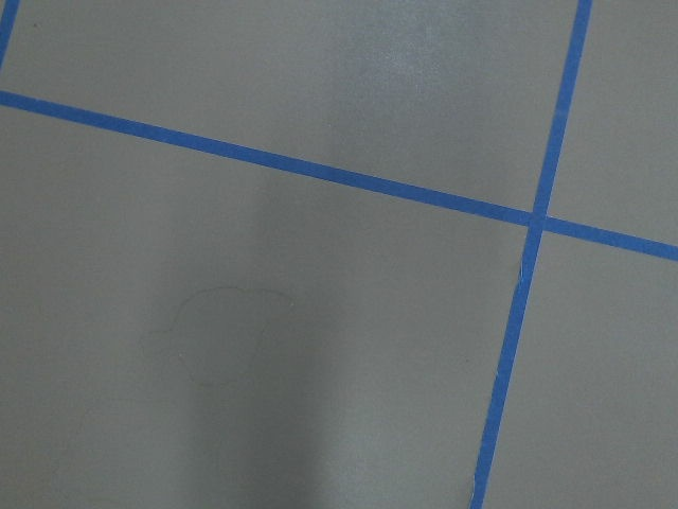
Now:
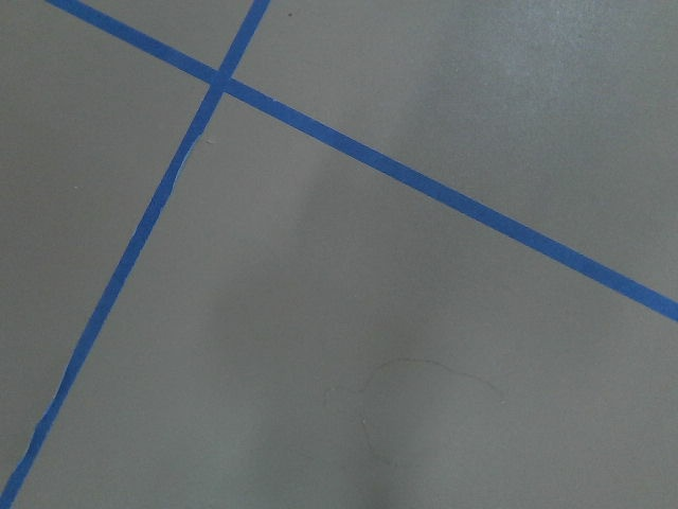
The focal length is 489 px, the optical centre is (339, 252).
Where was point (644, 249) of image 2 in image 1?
[374, 149]
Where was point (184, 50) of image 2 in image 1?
out of view
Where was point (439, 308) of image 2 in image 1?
[222, 240]
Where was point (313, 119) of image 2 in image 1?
[75, 107]
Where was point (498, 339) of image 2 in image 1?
[277, 254]
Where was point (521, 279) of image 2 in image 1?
[283, 198]
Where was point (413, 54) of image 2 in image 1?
[148, 35]
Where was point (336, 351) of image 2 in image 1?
[143, 302]
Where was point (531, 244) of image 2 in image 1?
[284, 168]
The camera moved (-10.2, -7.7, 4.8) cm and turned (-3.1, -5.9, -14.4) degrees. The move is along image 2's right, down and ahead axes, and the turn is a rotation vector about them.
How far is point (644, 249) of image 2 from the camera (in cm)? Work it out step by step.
Match in image 1: (374, 149)
Lens distortion: small
With the camera's turn undone = (374, 149) rotated by (3.1, 5.9, 14.4) degrees = (454, 138)
Disparity in x = 454 − 644 = -190 px
Pixels from centre = 454 − 339 = 115 px
Depth = (focal length × move right − pixels from centre × move ahead) / disparity = (489 × (-10.2) − 115 × 4.8) / (-190) = (-4987.8 − 552) / (-190) = -5539.8 / (-190) = 29.2 cm
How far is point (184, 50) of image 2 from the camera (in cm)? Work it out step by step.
Match in image 1: out of view, so can't triangulate
Depth by eye ≈ 31.8 cm
